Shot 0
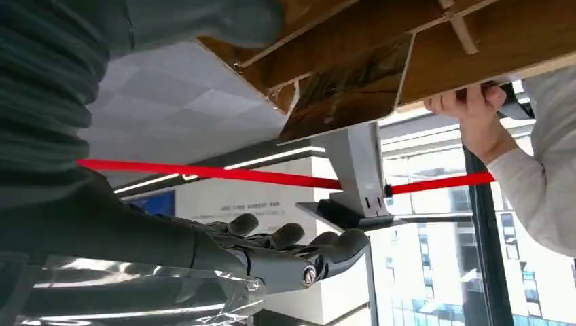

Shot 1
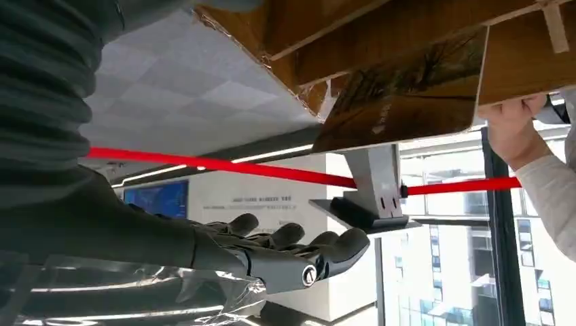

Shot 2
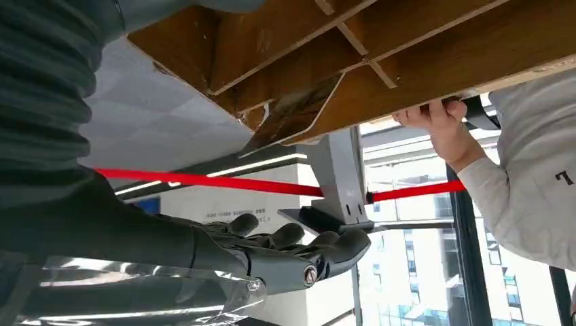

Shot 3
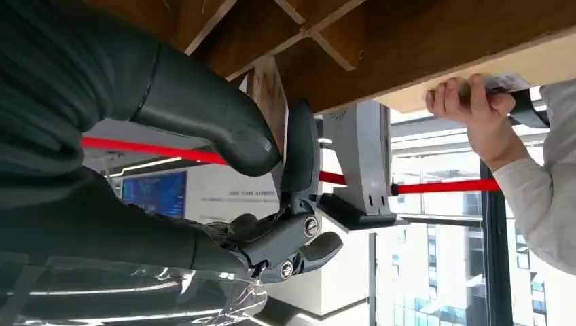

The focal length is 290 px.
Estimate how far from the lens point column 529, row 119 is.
about 0.84m

